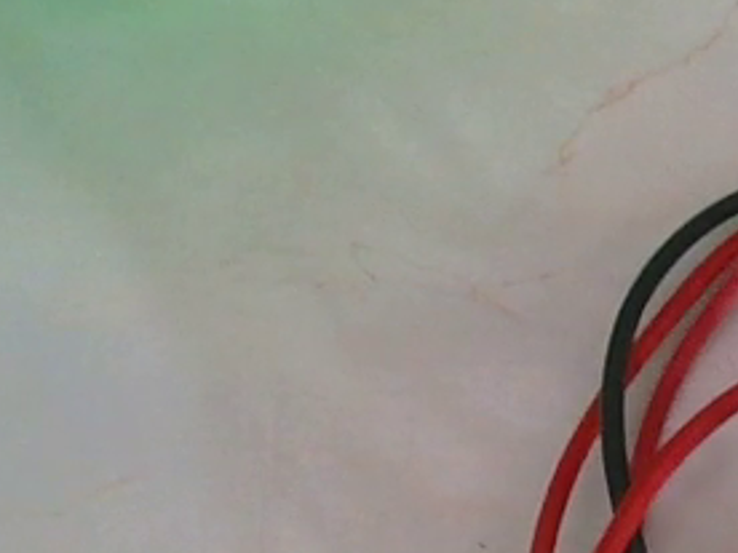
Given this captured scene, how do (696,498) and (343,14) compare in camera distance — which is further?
(343,14)

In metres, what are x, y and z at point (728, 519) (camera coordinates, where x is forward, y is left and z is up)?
(0.136, -0.049, -0.033)

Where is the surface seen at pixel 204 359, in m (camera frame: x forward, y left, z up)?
(0.173, 0.025, -0.013)

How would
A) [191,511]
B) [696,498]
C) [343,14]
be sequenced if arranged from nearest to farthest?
1. [696,498]
2. [191,511]
3. [343,14]

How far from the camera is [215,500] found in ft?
0.539

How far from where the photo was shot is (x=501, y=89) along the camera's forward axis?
17.1cm

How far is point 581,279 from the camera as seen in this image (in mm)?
155

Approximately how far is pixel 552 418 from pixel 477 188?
39 mm

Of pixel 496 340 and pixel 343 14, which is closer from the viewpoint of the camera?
pixel 496 340

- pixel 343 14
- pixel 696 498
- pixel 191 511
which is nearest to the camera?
pixel 696 498

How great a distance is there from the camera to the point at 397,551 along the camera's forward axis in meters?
0.151

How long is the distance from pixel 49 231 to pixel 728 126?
4.50 inches

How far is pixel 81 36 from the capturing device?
0.203 m

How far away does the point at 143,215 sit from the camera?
0.610 feet

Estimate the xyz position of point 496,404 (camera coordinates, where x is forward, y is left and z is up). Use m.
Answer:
(0.153, -0.019, -0.019)

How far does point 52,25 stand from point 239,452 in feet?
0.295

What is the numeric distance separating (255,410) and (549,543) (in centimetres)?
5.1

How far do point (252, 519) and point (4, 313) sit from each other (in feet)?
0.194

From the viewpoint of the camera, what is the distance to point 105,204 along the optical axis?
18.9 cm

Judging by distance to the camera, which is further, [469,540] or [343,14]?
[343,14]

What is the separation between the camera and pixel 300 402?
165 millimetres

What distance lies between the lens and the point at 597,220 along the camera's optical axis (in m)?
0.158
